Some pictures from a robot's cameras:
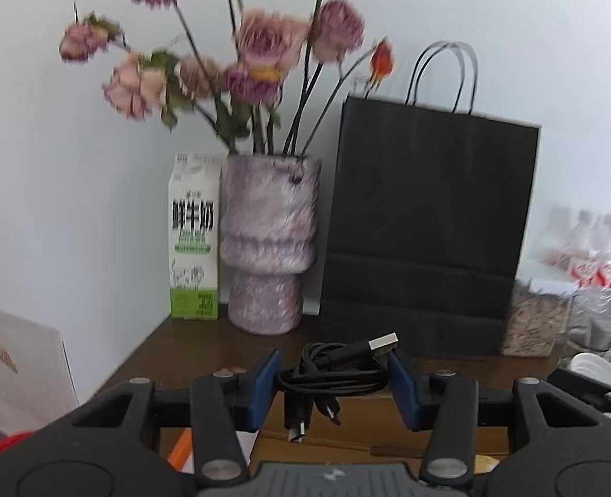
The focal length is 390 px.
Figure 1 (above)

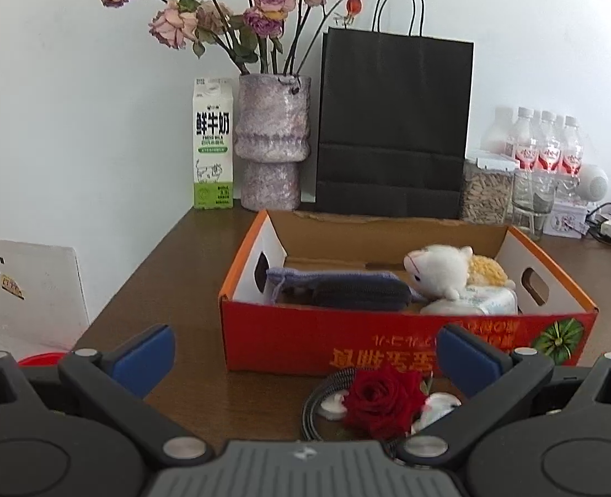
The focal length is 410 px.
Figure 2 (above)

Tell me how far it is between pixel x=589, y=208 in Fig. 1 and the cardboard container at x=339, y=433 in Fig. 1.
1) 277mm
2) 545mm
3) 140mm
2
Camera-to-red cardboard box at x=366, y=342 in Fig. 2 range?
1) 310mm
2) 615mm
1
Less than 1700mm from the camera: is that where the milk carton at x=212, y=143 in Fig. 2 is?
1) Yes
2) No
1
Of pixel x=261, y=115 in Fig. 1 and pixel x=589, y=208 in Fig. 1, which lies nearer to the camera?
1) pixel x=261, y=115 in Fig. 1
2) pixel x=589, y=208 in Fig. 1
1
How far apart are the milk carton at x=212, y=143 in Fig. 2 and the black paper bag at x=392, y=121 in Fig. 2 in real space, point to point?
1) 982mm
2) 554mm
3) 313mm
3
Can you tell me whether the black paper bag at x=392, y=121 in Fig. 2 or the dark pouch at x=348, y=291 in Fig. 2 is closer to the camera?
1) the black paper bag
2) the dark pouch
2
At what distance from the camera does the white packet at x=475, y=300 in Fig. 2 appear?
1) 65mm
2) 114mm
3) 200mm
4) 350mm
4
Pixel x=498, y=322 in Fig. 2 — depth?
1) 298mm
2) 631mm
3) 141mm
1
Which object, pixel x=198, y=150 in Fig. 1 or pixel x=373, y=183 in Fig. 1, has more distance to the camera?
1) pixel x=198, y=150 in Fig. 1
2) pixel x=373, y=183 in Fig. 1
1
